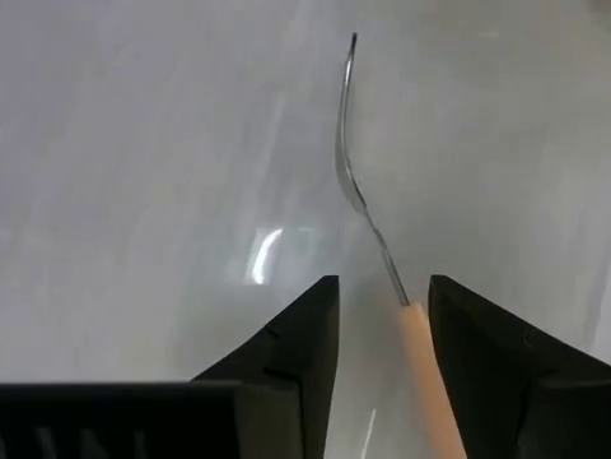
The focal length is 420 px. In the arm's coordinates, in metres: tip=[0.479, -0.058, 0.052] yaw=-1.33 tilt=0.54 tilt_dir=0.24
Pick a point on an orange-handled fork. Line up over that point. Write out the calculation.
Orange-handled fork: pixel (421, 351)
Spot straight below the gripper: (382, 299)
Offset right in the image ≈ 0.015 m
Offset up in the image ≈ -0.020 m
Image right, in the arm's axes = (cos(yaw), sin(yaw)) = (cos(-1.33), sin(-1.33)) = (0.238, -0.971)
Image up, in the arm's axes = (-sin(yaw), cos(yaw)) = (0.971, 0.238)
Move = offset right · image right + offset up · image up = 0.015 · (0.238, -0.971) + (-0.020) · (0.971, 0.238) = (-0.016, -0.019) m
New position = tip + move = (0.479, -0.058) + (-0.016, -0.019) = (0.463, -0.077) m
Distance to move = √((-0.016)² + (-0.019)²) = 0.025 m
Already lined up (within 0.02 m)? 0.025 ≥ 0.02, so no
